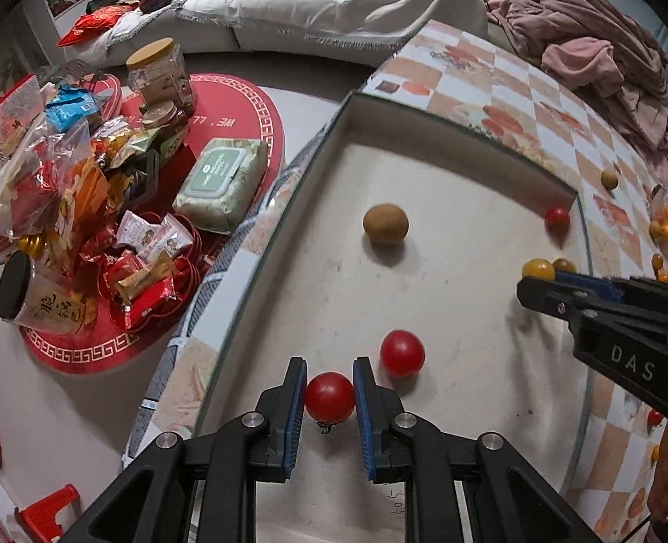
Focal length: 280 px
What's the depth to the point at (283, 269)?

approximately 16.2 cm

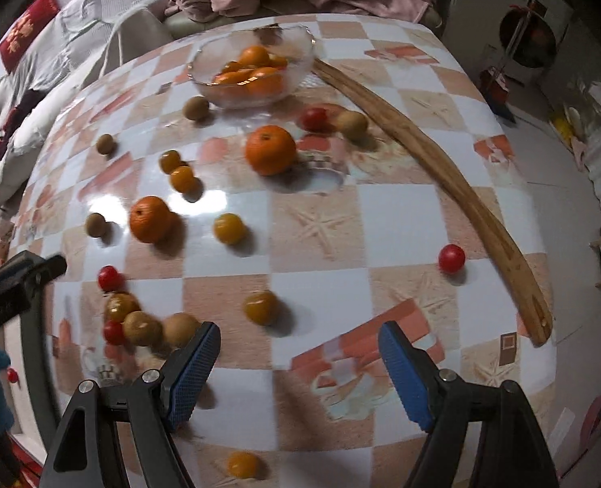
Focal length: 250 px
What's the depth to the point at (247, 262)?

approximately 16.8 cm

